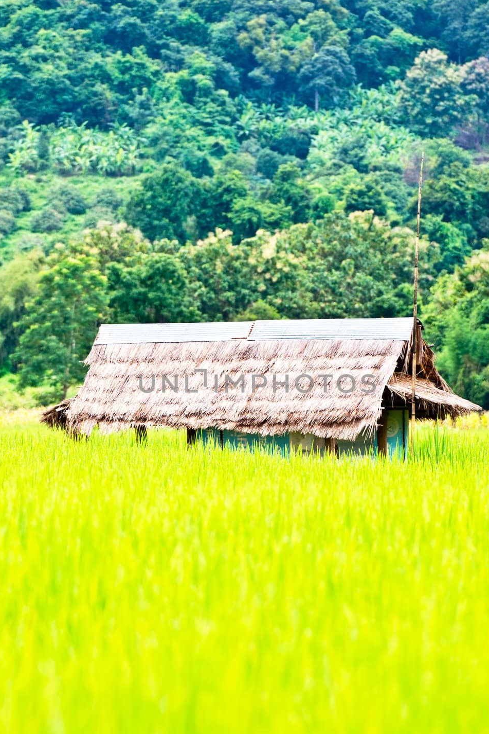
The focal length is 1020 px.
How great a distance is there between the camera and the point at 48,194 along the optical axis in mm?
50066

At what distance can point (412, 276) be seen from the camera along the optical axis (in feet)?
109

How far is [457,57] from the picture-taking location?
7346 centimetres

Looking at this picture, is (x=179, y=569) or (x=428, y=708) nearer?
(x=428, y=708)

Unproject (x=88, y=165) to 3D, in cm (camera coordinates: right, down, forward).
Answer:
(-837, -1075, 5499)

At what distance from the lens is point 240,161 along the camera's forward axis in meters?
52.8

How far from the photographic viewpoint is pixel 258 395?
1324 cm

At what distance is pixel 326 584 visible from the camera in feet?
11.4

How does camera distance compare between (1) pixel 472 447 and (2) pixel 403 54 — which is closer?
(1) pixel 472 447

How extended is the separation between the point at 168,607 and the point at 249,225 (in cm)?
3845

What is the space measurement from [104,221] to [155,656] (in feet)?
132

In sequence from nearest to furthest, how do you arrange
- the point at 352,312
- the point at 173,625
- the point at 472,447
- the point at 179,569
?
the point at 173,625, the point at 179,569, the point at 472,447, the point at 352,312

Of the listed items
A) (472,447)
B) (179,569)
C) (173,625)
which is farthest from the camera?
(472,447)

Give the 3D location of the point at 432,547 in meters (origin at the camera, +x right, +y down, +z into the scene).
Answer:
(0.79, 0.75, 4.25)

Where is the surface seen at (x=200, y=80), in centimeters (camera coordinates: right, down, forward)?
(-272, -1767, 6334)

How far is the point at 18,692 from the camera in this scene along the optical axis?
2.27 meters

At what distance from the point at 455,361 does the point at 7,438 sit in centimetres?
1594

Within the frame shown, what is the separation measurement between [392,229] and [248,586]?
3449 cm

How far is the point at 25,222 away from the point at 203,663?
157ft

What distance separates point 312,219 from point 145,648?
132 ft

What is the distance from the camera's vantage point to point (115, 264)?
28330 mm

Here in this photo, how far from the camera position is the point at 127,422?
1389 cm

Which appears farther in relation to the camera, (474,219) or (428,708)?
(474,219)
